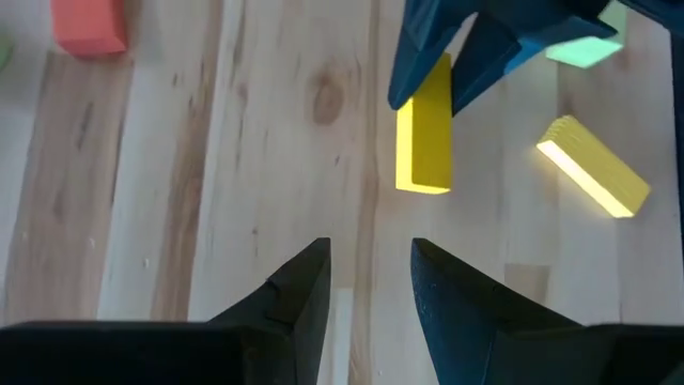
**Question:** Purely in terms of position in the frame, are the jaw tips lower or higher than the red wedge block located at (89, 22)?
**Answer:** lower

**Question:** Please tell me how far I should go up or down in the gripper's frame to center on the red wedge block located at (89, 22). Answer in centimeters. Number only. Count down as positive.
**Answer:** -7.9

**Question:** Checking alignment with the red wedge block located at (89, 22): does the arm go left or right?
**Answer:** left

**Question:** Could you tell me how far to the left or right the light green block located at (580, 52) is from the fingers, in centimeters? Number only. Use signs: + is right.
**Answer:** 14.6

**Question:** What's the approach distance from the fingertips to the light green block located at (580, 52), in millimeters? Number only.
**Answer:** 149

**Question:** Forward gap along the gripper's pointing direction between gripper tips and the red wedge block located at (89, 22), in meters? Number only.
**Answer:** 0.100

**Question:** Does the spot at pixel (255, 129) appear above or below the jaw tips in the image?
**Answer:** above

